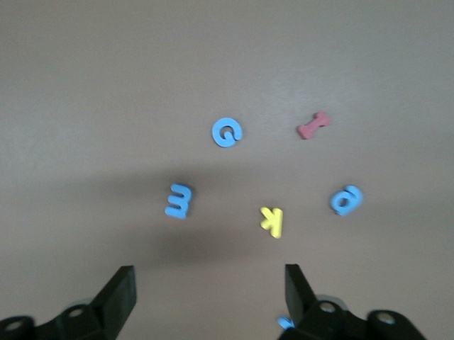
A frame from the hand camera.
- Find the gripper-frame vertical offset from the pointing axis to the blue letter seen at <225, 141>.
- 7.6 centimeters up
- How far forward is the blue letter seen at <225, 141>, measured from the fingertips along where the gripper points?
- 15.9 centimeters
